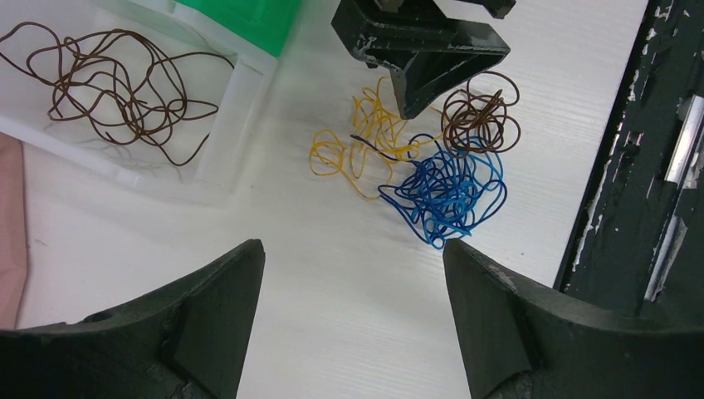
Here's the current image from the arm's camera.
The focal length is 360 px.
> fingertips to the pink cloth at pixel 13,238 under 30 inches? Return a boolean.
True
